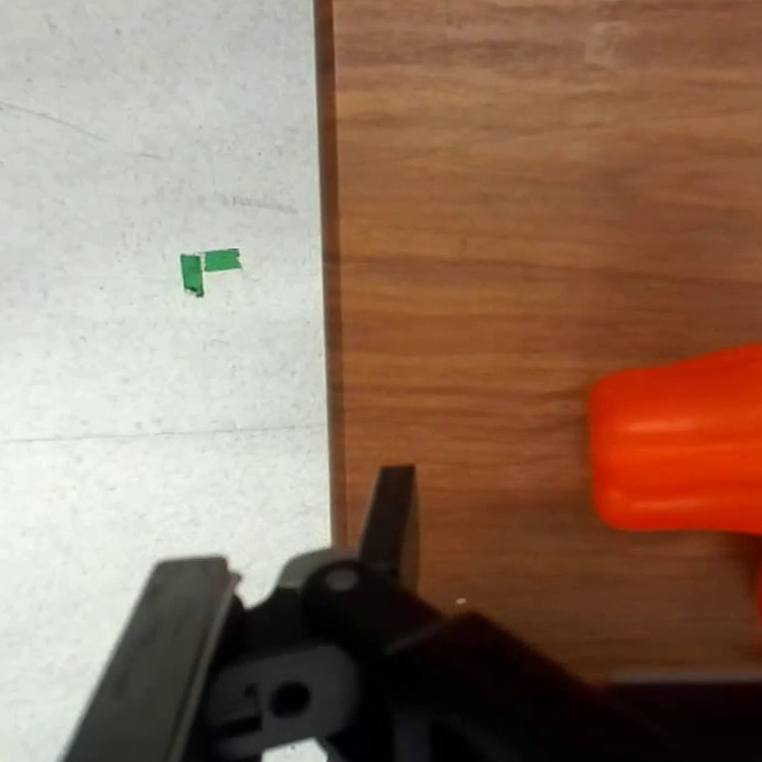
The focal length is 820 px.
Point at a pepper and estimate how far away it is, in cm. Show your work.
Location: (718, 441)
Edges: (736, 347), (736, 531)
Span in pixels = 531 - 347 = 184 px
True span ≈ 4.4 cm
Depth = focal length * true span / span in pixels = 820 * 4.4 / 184 = 19.6 cm
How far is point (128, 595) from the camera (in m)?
0.999
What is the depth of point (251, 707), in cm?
11.0
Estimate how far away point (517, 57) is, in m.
0.216
